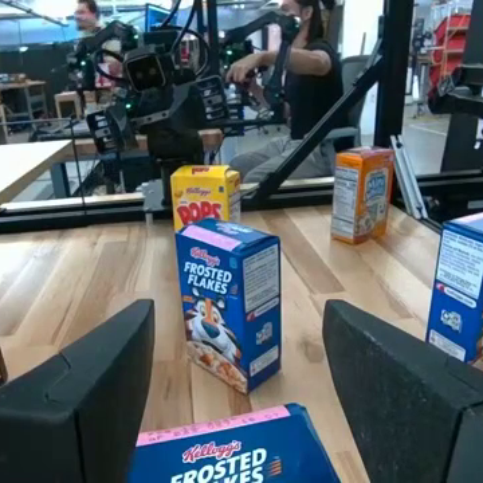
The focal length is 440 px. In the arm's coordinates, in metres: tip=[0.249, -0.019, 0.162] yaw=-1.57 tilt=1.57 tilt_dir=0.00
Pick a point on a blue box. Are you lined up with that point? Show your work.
Blue box: pixel (260, 447)
Where the gripper would land if lowered vertically: below the image
Offset right in the image ≈ 0.003 m
Offset up in the image ≈ 0.011 m
Image right, in the arm's axes = (cos(yaw), sin(yaw)) = (cos(-1.57), sin(-1.57)) = (0.001, -1.000)
Image up, in the arm's axes = (-sin(yaw), cos(yaw)) = (1.000, 0.001)
Move = offset right × image right + offset up × image up = 0.003 × (0.001, -1.000) + 0.011 × (1.000, 0.001) = (0.011, -0.003) m
Goal = tip + move = (0.249, -0.019) + (0.011, -0.003) = (0.260, -0.022) m
Length of the move = √(0.011² + (-0.003)²) = 0.011 m
Lined up (within 0.02 m)? 0.011 < 0.02, so yes
